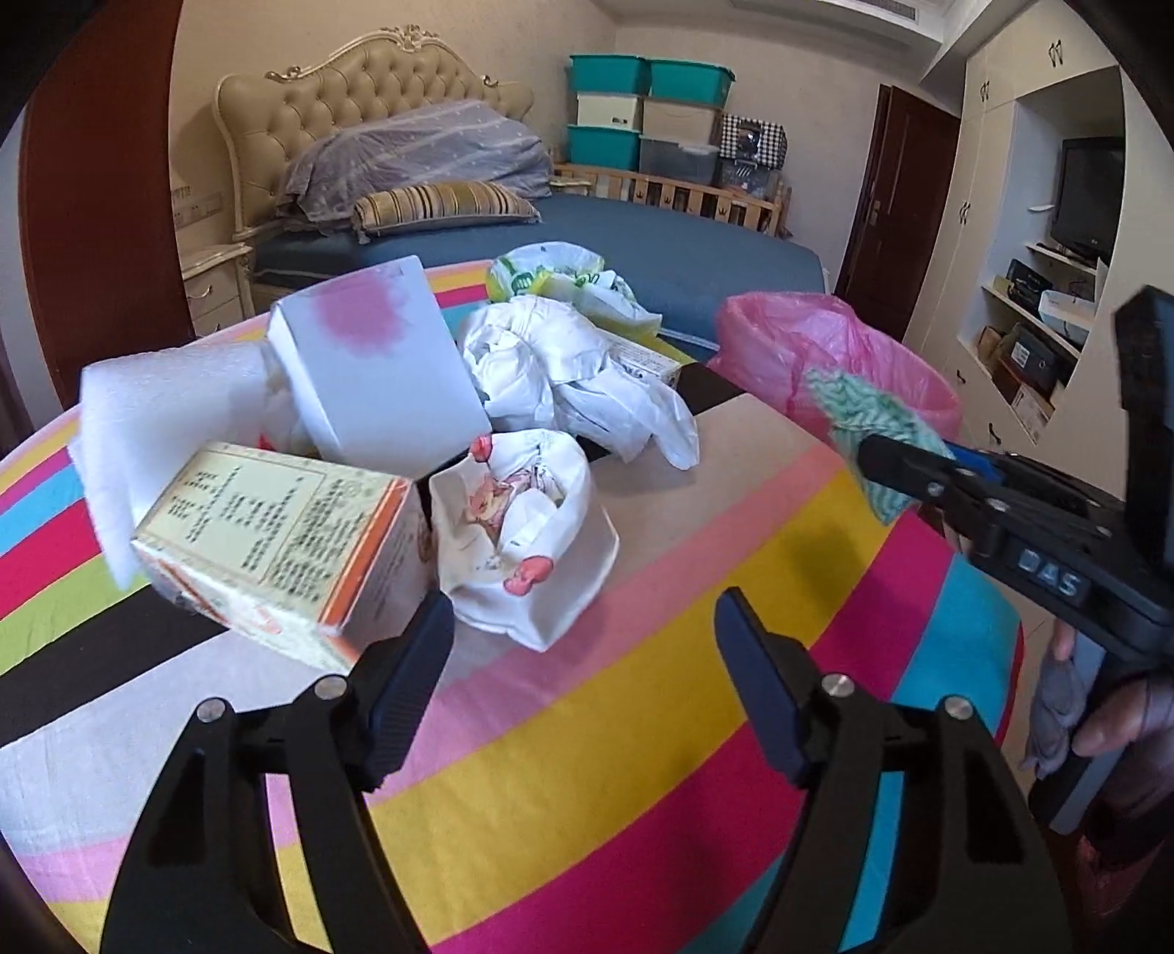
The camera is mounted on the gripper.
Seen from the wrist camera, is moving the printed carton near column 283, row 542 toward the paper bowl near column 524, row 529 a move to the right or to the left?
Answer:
right
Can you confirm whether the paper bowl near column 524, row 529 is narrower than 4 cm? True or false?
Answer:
false
